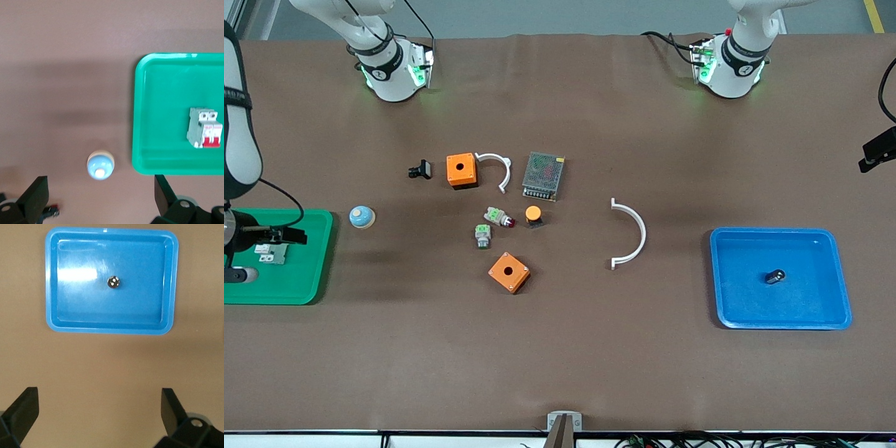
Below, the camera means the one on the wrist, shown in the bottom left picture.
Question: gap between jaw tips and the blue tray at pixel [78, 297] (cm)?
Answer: ~42.8 centimetres

